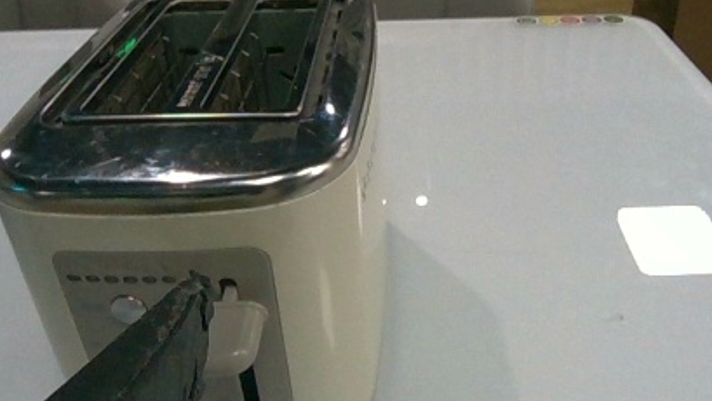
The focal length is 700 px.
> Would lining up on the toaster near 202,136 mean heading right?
No.
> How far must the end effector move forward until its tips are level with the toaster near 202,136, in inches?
6.3
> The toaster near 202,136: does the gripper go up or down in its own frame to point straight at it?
down
